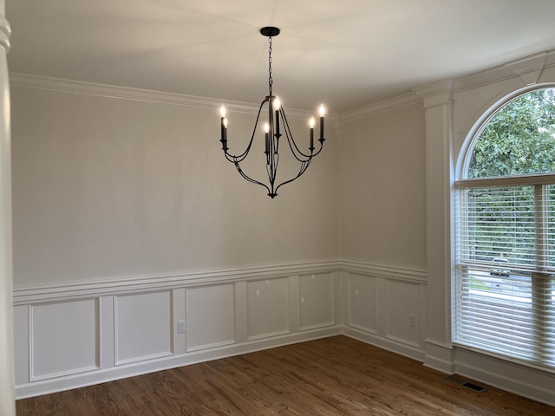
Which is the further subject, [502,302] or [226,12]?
[502,302]

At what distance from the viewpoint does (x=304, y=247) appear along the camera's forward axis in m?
5.04

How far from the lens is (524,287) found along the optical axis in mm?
3457

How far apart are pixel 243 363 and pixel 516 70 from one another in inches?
138

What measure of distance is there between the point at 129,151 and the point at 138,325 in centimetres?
161

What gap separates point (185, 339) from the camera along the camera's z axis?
168 inches

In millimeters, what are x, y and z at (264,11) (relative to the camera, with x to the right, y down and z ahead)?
(-76, -1114, 2475)

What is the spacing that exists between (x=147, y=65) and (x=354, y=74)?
1680mm

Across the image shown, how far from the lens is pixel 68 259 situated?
12.3 feet

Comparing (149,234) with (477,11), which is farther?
(149,234)

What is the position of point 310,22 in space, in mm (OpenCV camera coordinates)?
(200, -1115, 2615)

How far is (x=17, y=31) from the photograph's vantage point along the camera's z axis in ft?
8.87

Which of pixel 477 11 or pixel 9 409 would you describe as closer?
pixel 9 409

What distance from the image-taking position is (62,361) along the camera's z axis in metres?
3.68

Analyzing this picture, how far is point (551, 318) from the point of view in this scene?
3.29 m

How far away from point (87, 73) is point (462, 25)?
2827 millimetres

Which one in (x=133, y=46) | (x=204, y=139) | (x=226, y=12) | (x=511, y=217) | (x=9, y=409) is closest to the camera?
(x=9, y=409)

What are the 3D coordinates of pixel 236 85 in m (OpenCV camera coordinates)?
(-0.37, -1.11, 3.96)

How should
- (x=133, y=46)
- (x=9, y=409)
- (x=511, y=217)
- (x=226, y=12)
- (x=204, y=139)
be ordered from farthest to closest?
(x=204, y=139) > (x=511, y=217) > (x=133, y=46) > (x=226, y=12) > (x=9, y=409)

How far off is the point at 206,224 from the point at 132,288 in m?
0.94

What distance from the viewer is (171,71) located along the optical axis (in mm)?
3535

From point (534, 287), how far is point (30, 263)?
13.2 ft

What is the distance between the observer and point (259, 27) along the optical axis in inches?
106
